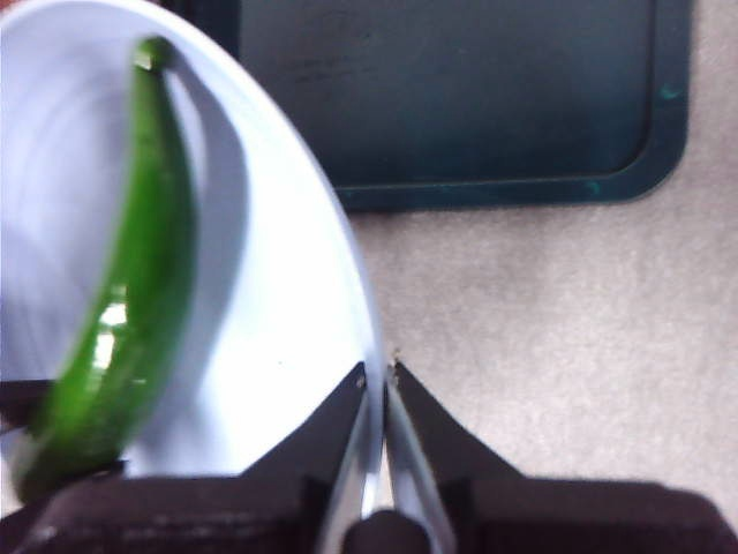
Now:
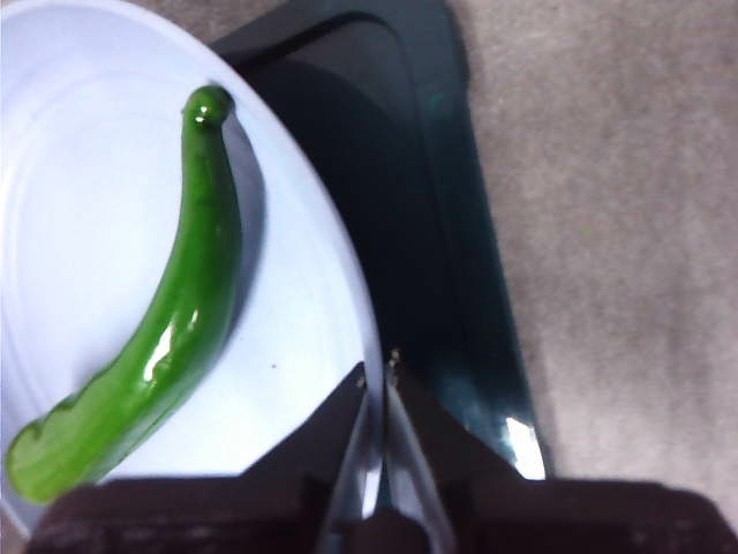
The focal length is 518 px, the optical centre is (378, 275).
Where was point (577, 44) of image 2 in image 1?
out of view
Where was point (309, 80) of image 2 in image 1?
out of view
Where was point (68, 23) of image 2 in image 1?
out of view
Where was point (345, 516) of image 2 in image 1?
on the gripper
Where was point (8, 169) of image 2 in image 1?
out of view
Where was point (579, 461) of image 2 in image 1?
[709, 124]
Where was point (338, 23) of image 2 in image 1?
out of view
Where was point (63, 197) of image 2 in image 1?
out of view
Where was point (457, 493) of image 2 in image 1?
on the gripper
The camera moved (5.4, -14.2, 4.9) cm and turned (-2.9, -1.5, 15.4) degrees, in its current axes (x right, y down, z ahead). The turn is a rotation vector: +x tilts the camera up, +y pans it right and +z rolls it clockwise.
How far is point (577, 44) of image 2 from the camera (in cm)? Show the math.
Match in image 1: out of view, so can't triangulate
Depth by eye ≈ 11.8 cm
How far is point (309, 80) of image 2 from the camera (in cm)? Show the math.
Match in image 1: out of view, so can't triangulate
Depth by eye ≈ 14.7 cm
